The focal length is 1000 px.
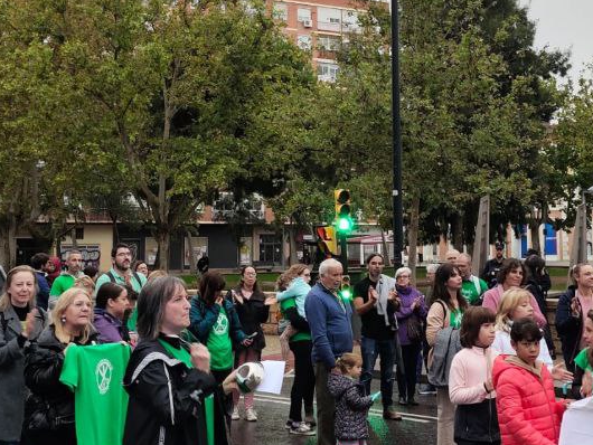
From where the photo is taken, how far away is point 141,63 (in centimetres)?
3055

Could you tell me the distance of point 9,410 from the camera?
23.5ft

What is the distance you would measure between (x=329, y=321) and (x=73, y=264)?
185 inches

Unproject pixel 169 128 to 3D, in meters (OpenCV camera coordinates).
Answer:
(-4.09, -3.08, 32.61)

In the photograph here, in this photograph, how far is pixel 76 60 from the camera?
30.7 m

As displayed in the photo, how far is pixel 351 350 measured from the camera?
30.9 feet

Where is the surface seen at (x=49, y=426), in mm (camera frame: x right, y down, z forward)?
(-1490, 1231, 6281)

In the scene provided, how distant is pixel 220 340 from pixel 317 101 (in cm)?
1988

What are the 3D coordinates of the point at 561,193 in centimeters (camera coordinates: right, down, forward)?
(1374, -148, 5133)

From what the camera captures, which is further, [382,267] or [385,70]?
[385,70]

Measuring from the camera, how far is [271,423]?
1229 centimetres

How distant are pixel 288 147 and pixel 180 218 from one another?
683 cm

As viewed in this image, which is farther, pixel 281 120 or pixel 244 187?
pixel 244 187

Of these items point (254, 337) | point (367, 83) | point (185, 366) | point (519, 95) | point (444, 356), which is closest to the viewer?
point (185, 366)

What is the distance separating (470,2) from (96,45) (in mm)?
11676

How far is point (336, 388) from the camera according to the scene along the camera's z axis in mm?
8827

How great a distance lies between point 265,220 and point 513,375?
6328 centimetres

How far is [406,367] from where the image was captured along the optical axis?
12772 millimetres

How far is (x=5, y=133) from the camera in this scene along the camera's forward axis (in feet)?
123

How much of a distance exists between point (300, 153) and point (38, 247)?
126 feet

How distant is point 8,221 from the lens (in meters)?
40.6

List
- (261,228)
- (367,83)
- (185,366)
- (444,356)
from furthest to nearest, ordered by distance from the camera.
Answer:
(261,228) > (367,83) > (444,356) > (185,366)

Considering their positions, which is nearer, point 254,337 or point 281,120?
point 254,337
